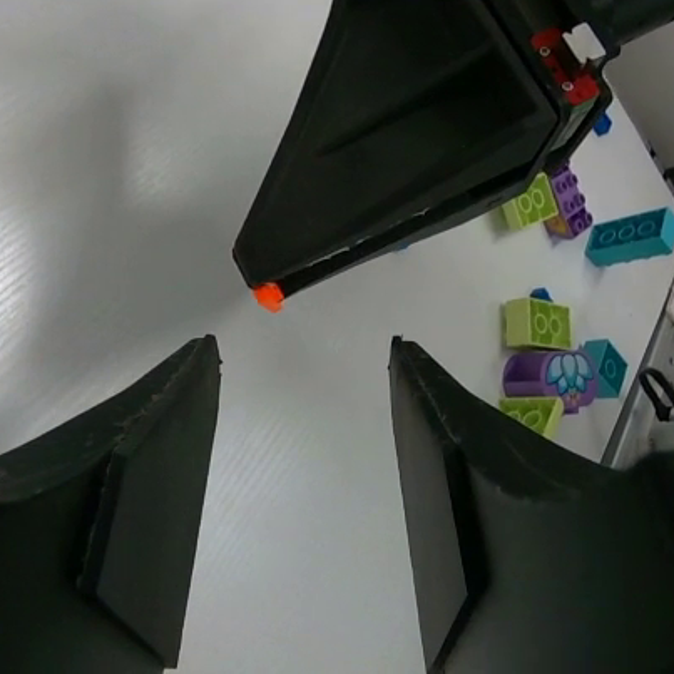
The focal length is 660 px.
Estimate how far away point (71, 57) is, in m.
0.30
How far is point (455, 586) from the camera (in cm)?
7.4
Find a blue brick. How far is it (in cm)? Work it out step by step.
Position in the image: (646, 234)
Edge pixels: (629, 218), (636, 259)
Span in the image = sqrt((636 - 629)**2 + (259 - 218)**2) = 42 px
True span ~ 3.3 cm
Depth = focal length * true span / span in the image = 660 * 3.3 / 42 = 51.9 cm
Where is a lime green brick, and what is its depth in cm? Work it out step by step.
Position in the image: (534, 323)
Edge pixels: (538, 300), (538, 347)
Span in the image = 347 - 300 = 47 px
True span ~ 3.2 cm
Depth = focal length * true span / span in the image = 660 * 3.2 / 47 = 44.9 cm
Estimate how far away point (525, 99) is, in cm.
14.8
